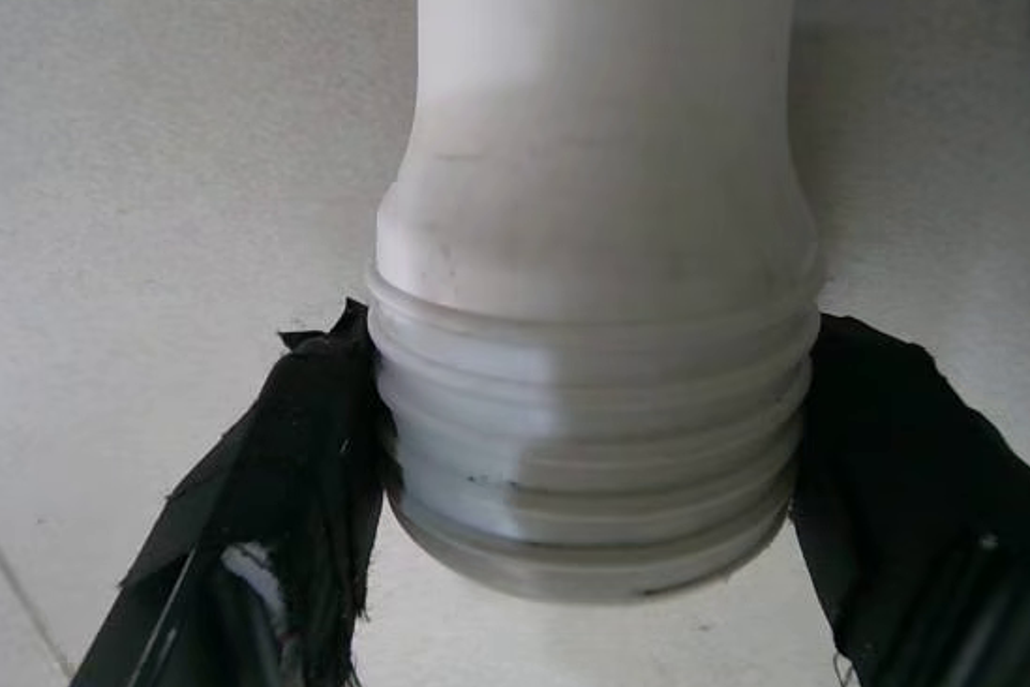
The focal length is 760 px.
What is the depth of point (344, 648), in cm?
7.2
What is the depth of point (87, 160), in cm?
12.0
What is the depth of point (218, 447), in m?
0.068
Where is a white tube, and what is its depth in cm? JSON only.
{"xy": [595, 276], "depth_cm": 6.4}
